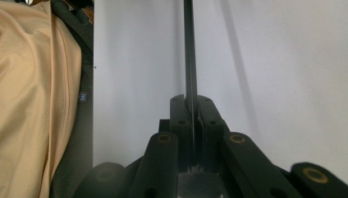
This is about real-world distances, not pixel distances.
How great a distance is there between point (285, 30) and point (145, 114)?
0.472 ft

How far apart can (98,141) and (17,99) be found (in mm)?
123

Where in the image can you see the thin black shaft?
[189, 49]

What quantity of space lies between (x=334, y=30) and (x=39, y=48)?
313 mm

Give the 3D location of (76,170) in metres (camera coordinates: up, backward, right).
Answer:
(-0.094, -0.232, -0.128)

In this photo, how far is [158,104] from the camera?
0.532ft

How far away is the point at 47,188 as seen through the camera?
0.728 feet

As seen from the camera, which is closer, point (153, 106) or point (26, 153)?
point (153, 106)

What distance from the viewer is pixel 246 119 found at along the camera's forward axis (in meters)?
0.146

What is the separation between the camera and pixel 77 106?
246mm

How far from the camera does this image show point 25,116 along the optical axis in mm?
213

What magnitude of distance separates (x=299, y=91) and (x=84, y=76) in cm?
25.2

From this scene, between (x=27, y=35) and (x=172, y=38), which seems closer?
(x=172, y=38)

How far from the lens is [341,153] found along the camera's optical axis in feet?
0.427

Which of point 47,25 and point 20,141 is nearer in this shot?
point 20,141

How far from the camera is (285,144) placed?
0.453ft

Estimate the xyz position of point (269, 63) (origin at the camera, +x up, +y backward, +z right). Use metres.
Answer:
(0.029, -0.151, 0.082)

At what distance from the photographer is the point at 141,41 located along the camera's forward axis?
0.581ft
